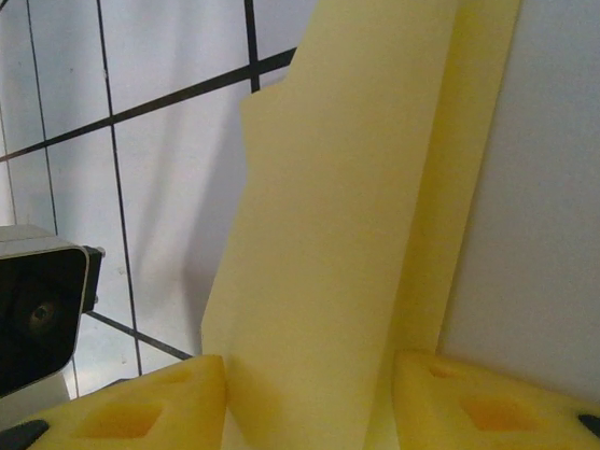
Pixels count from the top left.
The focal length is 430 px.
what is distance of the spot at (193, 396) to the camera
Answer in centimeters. Approximately 7.3 centimeters.
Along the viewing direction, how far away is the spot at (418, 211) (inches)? Approximately 3.3 inches.
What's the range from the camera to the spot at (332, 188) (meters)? Approximately 0.088 meters.
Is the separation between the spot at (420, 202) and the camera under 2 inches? No.
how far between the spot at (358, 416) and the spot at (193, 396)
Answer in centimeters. Approximately 3.6 centimeters.
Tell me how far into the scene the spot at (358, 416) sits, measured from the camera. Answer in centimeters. Approximately 8.9 centimeters.
